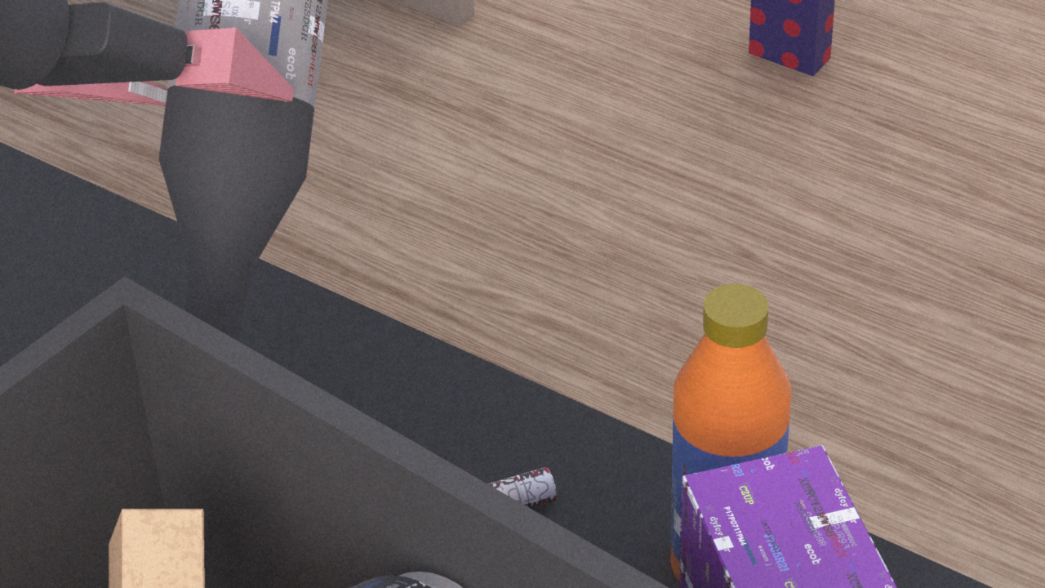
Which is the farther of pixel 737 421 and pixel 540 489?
pixel 540 489

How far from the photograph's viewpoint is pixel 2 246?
1354mm

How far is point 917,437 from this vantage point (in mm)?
2351

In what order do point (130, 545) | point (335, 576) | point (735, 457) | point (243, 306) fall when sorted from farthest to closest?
point (243, 306) > point (735, 457) > point (335, 576) > point (130, 545)

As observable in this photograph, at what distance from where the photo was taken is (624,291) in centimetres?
253.6

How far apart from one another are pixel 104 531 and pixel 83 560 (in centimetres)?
1.6

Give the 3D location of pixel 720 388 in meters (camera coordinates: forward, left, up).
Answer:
(1.041, -0.092, -0.044)

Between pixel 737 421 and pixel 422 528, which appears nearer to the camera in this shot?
pixel 422 528

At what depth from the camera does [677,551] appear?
1127 millimetres

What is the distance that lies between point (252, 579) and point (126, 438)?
9.2cm

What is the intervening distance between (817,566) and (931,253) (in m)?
1.687

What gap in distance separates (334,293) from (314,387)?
0.377 m

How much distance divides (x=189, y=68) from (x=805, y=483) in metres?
0.350

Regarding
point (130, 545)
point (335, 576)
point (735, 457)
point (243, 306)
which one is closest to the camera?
point (130, 545)

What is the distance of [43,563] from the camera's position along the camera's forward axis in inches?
39.80

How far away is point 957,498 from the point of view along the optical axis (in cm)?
228.5

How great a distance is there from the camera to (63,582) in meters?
1.028

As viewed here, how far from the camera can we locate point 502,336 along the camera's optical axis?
2.488 m

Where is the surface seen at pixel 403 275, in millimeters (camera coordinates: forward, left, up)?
(2569, 136, 21)

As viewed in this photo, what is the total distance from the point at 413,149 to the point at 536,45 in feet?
0.857

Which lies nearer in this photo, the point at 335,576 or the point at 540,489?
the point at 335,576

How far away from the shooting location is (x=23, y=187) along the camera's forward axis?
4.578ft

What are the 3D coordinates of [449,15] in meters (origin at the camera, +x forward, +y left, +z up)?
(2.925, 0.096, 0.365)
